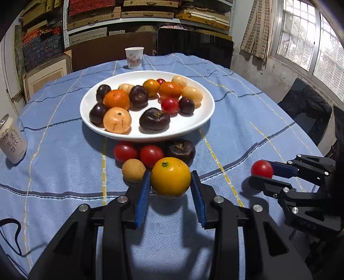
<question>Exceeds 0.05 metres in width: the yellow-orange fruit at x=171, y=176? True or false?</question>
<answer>False.</answer>
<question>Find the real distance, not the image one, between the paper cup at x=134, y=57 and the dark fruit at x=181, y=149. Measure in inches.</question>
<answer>~16.7 inches.</answer>
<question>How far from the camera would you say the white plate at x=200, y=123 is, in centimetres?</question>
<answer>~17.7 centimetres.</answer>
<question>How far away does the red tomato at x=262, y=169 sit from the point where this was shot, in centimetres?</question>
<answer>~12.6 centimetres.</answer>
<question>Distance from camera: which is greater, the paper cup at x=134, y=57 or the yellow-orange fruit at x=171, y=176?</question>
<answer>The paper cup.</answer>
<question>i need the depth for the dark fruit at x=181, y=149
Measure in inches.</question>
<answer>~6.6 inches.</answer>
